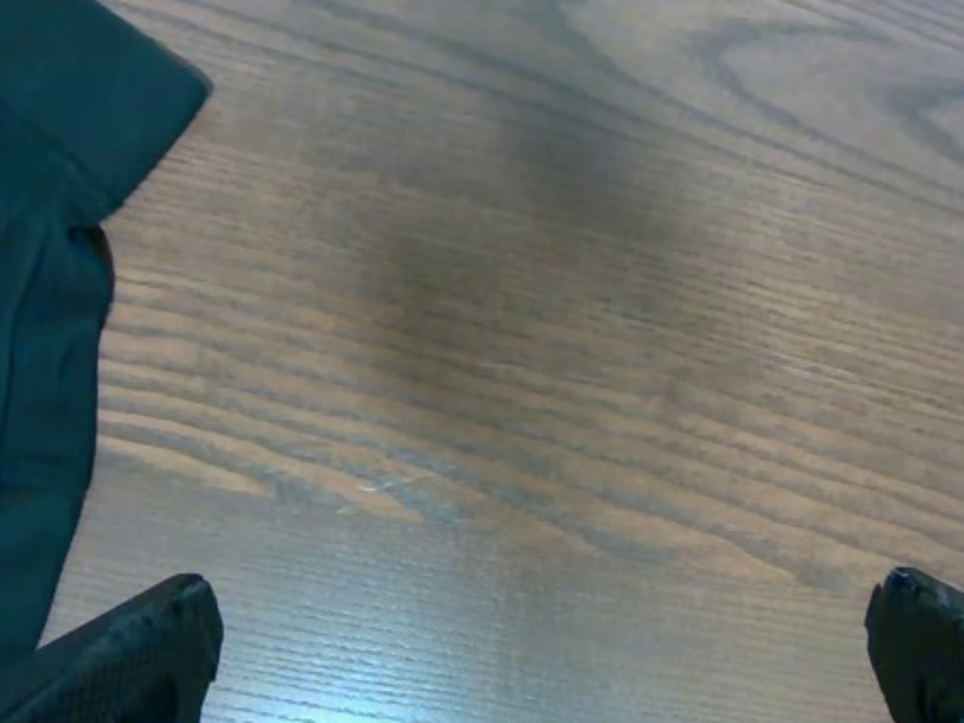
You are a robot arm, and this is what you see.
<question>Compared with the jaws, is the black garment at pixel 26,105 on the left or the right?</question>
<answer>The answer is left.</answer>
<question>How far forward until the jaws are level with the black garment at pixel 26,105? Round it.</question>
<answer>The black garment at pixel 26,105 is 24 centimeters ahead.</answer>
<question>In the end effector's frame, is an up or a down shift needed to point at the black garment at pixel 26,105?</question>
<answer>Move the gripper up.</answer>
